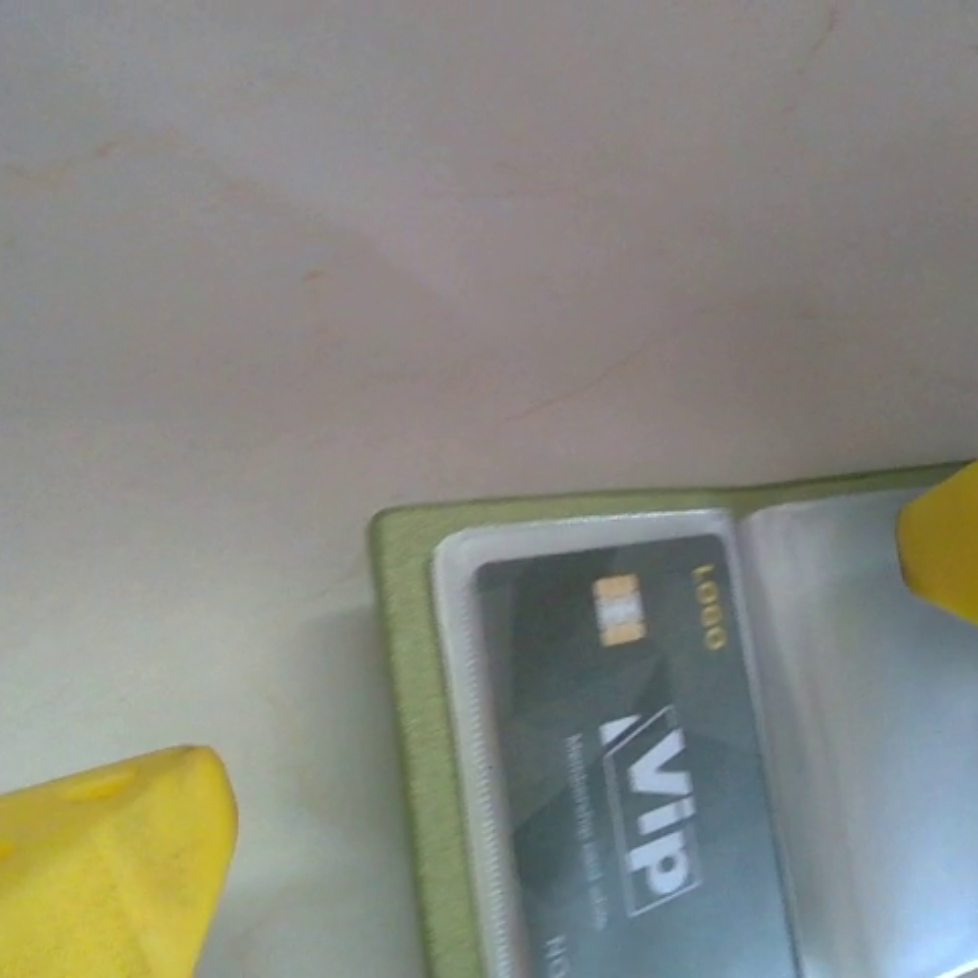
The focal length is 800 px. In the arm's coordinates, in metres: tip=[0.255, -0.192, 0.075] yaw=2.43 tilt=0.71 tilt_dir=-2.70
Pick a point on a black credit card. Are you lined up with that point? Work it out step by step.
Black credit card: pixel (646, 860)
Spot straight below the gripper: (545, 752)
Error right in the picture ≈ 0.018 m
Error up in the picture ≈ -0.019 m
Picture right, in the arm's axes = (cos(yaw), sin(yaw)) = (cos(2.43), sin(2.43)) = (-0.757, 0.653)
Picture up, in the arm's axes = (-sin(yaw), cos(yaw)) = (-0.653, -0.757)
Move = error right × picture right + error up × picture up = 0.018 × (-0.757, 0.653) + (-0.019) × (-0.653, -0.757) = (-0.001, 0.026) m
New position = tip + move = (0.255, -0.192) + (-0.001, 0.026) = (0.254, -0.166) m
Length of the move = √((-0.001)² + 0.026²) = 0.026 m
Lined up (within 0.02 m)? 0.026 ≥ 0.02, so no
